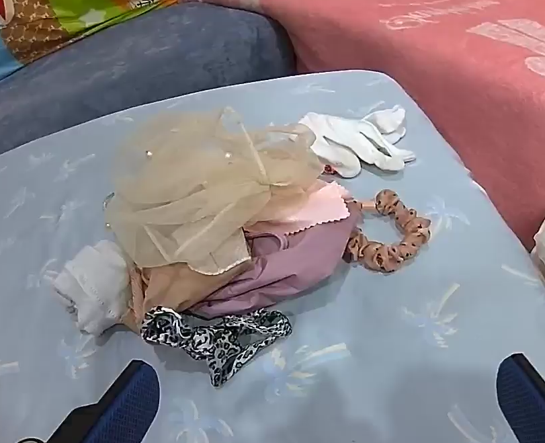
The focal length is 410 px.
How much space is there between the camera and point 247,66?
782 millimetres

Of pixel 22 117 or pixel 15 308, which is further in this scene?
pixel 22 117

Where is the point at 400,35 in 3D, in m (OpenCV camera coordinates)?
(0.170, -0.262, 0.514)

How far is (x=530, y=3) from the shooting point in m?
0.610

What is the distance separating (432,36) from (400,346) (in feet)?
1.418

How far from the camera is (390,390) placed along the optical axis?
21.9 cm

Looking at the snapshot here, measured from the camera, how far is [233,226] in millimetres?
239

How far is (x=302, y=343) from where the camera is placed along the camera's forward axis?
9.88 inches

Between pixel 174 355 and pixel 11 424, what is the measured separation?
143 mm

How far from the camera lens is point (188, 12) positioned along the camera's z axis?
883 mm

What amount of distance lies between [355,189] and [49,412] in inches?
11.85

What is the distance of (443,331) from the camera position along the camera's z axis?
239 mm

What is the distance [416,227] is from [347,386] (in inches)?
5.08

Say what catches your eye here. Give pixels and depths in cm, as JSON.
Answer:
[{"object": "spotted scrunchie", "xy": [390, 232], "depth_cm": 30.6}, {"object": "white glove", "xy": [363, 138], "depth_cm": 36.8}, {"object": "table", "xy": [4, 340], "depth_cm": 28.4}]

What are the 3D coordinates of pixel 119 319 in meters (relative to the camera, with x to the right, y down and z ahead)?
(-0.109, 0.067, 0.271)

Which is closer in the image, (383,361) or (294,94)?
(383,361)

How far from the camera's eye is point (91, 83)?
2.150ft

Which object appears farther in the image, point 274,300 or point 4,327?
point 4,327
